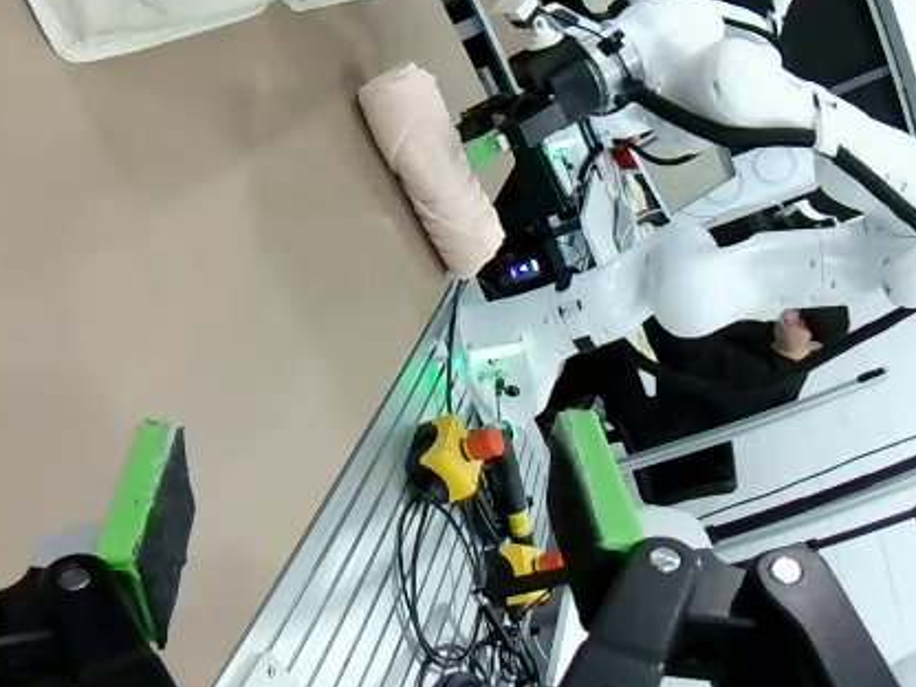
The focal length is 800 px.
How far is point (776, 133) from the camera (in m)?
0.675
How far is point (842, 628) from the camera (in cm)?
7.8
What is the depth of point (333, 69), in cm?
75.5
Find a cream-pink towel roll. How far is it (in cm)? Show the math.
Position in the image: (401, 106)
Endpoints: (388, 73), (479, 269)
Apparent size = √((479 − 388)² + (269 − 73)²) = 216 px
True size ≈ 21.2 cm
Distance from the camera = focal length × true size ÷ apparent size = 800 × 21.2 ÷ 216 = 78.5 cm
